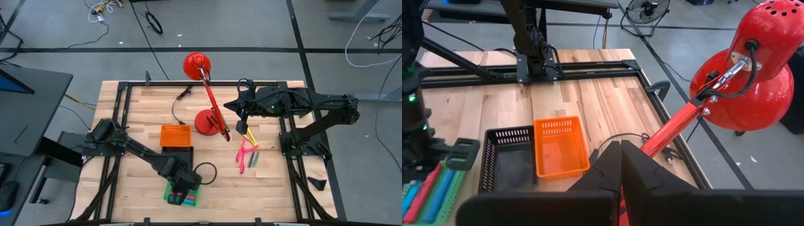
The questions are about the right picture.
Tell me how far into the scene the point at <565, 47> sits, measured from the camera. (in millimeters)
It's about 2335 millimeters away.
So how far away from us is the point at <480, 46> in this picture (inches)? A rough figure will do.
Close to 80 inches.
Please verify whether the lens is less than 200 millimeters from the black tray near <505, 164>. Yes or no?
No.
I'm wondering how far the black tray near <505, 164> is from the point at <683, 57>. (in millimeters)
Close to 2638 millimeters.
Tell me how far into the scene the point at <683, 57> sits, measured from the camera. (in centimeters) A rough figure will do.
Its depth is about 262 centimeters.
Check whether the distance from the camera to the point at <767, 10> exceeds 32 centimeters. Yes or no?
No.
